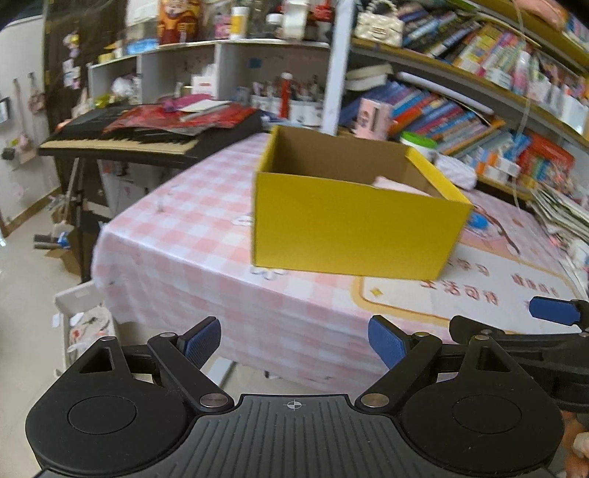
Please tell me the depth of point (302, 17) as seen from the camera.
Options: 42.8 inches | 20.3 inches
20.3 inches
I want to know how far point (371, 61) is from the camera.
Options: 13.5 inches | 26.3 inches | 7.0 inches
26.3 inches
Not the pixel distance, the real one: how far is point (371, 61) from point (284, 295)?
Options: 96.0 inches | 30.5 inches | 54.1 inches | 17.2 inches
30.5 inches
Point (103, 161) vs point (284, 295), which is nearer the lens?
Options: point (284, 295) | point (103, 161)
point (284, 295)
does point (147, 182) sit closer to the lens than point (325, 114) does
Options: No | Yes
No
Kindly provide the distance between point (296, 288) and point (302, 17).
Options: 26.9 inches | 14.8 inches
26.9 inches
